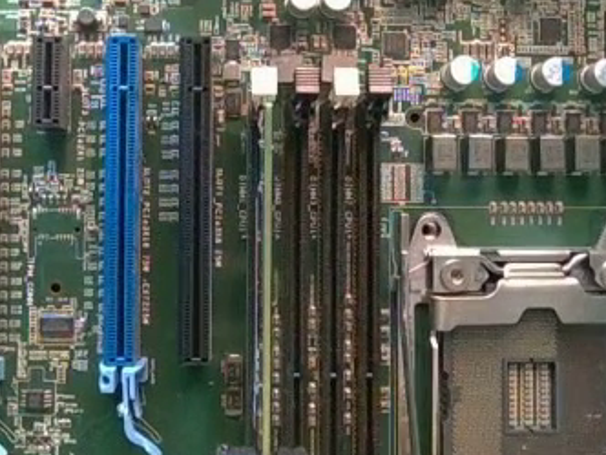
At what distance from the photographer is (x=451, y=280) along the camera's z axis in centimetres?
20.9

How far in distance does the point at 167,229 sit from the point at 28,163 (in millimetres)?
44

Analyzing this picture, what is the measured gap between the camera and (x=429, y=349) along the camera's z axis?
21.0cm

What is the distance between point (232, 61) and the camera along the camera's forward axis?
20.5cm

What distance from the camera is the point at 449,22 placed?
21.3 centimetres

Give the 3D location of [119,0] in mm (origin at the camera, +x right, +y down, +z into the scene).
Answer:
(-53, -65, 201)

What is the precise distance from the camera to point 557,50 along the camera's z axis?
0.712 ft

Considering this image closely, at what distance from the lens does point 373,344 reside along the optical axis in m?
0.209

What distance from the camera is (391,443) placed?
0.210 m

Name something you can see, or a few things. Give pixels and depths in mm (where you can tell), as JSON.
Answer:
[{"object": "hairline green strip", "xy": [267, 275]}, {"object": "CPU socket", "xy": [532, 384], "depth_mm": 214}]

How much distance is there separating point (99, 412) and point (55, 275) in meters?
0.041

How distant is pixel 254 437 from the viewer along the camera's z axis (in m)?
0.205

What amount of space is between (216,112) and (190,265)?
0.146 ft

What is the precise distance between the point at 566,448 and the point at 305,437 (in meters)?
0.075

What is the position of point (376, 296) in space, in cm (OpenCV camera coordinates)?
(2.1, 2.0, 20.9)
